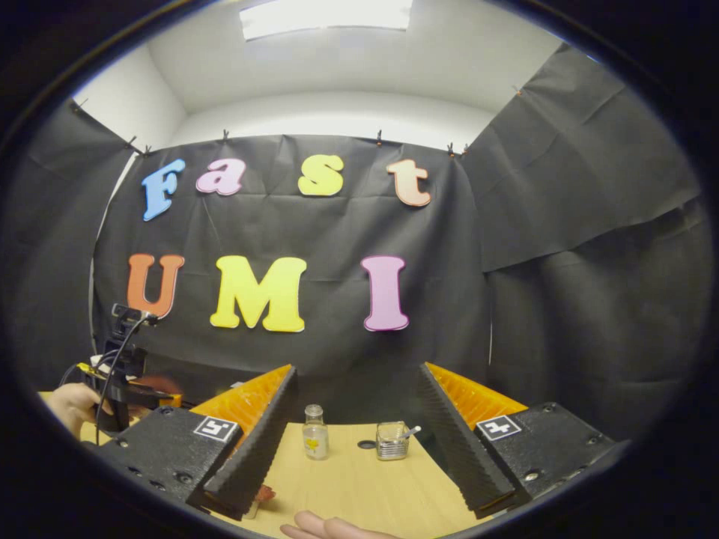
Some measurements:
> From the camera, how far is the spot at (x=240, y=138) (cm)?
98.1 centimetres
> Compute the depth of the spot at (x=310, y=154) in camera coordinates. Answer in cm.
100.9 centimetres
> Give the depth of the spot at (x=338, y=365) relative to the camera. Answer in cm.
77.5 centimetres
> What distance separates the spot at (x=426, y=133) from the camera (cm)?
158.3 centimetres
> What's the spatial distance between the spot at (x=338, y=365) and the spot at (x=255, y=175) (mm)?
966 millimetres
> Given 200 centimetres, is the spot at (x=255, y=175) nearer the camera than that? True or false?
true
